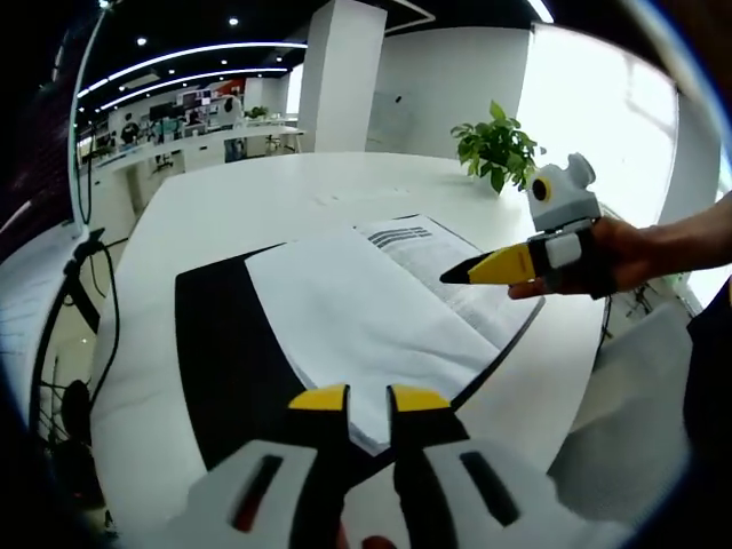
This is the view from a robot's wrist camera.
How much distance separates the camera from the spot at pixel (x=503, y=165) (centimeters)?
74.4 centimeters.
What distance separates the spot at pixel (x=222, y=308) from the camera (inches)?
9.4 inches.
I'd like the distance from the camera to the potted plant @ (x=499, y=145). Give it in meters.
0.736 meters.
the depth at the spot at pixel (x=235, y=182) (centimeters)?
58.3 centimeters.
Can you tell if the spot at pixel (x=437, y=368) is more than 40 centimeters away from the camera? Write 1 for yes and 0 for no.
0
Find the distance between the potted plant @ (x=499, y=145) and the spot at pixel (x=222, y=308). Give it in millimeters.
992 millimeters.
